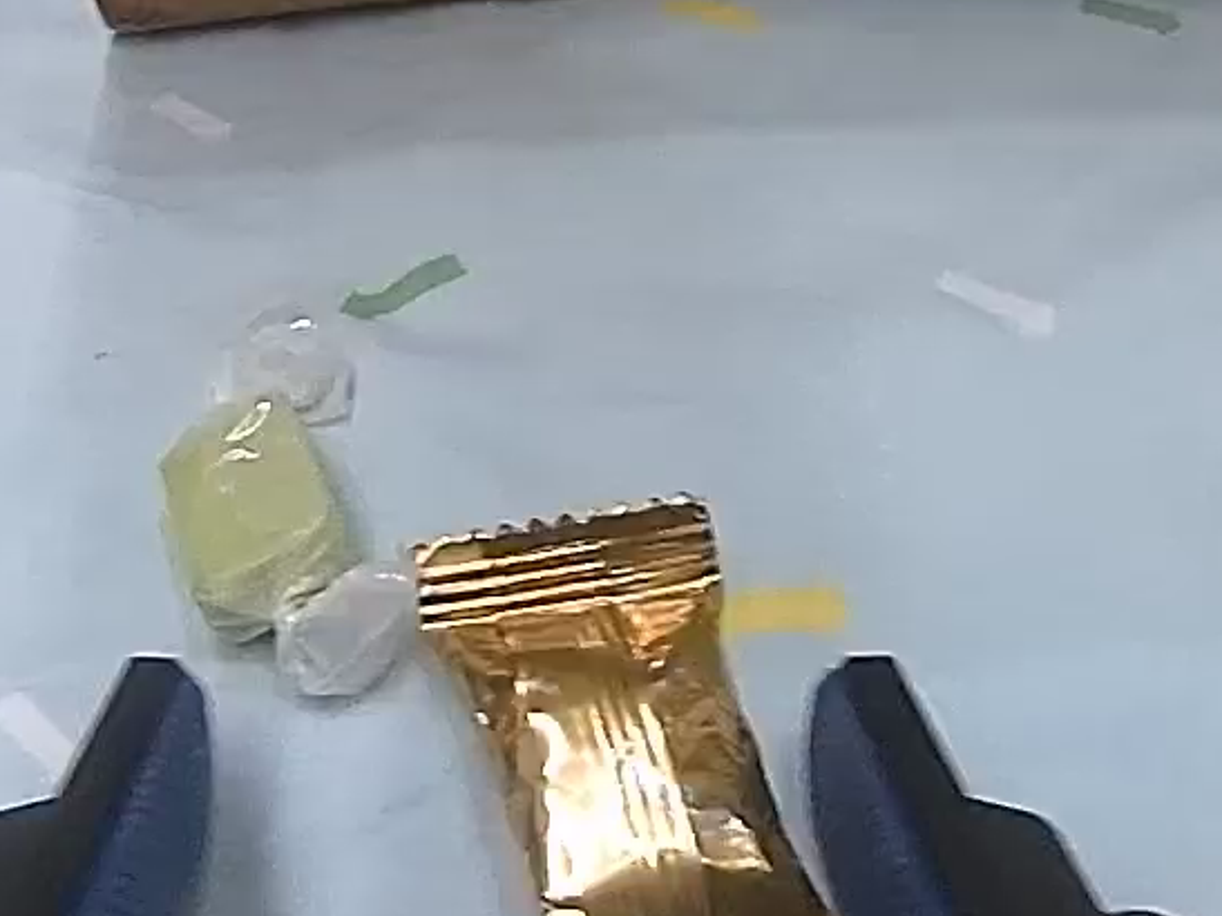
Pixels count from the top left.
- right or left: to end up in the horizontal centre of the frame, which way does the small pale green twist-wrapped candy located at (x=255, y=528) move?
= right
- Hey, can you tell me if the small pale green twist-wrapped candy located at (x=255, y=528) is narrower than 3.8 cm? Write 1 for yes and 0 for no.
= 1
